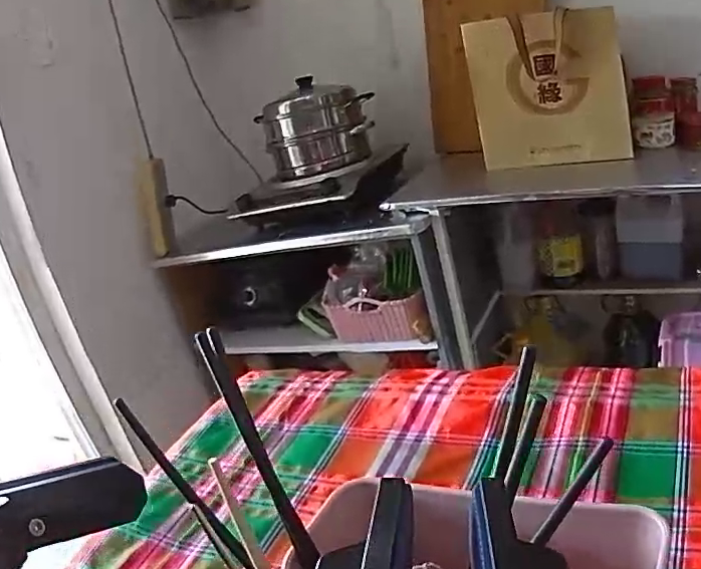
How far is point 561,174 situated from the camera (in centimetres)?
115.5

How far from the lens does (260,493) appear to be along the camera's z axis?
20.09 inches

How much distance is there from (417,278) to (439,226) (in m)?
0.148

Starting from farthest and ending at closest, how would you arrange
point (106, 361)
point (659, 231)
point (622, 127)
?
point (106, 361) → point (659, 231) → point (622, 127)

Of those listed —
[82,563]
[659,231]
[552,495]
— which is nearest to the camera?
[552,495]

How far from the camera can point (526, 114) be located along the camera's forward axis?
3.934ft

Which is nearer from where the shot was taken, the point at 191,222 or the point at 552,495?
the point at 552,495

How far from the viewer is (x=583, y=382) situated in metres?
0.521

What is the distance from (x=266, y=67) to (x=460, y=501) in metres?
1.645

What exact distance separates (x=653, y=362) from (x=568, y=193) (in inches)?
24.27

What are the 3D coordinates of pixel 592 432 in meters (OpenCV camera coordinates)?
(0.191, 0.116, 0.456)

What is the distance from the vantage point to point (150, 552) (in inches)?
18.42

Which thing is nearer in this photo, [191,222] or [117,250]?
[117,250]

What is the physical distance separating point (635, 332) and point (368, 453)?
3.737 feet

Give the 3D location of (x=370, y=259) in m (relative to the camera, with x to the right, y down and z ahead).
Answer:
(0.042, -0.055, 1.353)

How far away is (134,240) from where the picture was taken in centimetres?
146.8

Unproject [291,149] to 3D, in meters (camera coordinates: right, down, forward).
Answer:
(-0.140, -0.314, 1.410)

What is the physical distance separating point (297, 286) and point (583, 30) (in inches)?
35.50

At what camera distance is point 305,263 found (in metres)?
1.540

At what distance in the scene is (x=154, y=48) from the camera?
1.494 m

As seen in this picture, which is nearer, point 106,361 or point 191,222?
point 106,361

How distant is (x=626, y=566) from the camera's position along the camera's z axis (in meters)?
0.212

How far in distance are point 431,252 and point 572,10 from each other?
0.566 metres
